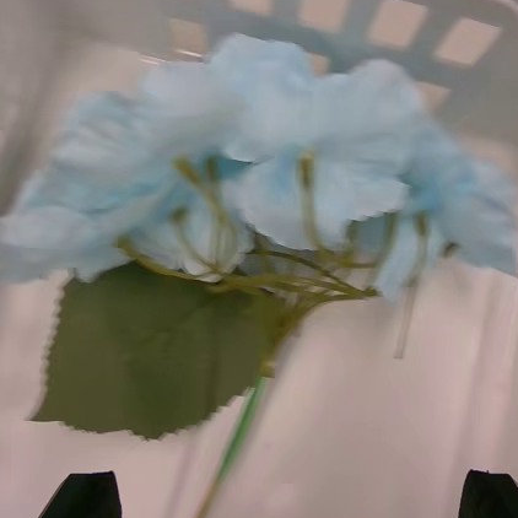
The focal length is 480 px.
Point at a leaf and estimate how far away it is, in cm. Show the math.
Position in the image: (138, 350)
Endpoints: (56, 335), (255, 381)
Span in the image = sqrt((255 - 56)**2 + (381 - 335)**2) = 204 px
Real span ~ 8.6 cm
Distance from the camera = focal length * real span / span in the image = 480 * 8.6 / 204 = 20.2 cm
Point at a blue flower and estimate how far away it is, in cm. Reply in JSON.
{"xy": [359, 140], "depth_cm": 16.0}
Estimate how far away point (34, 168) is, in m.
0.209
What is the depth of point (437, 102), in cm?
20.3
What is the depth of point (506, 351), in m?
0.220
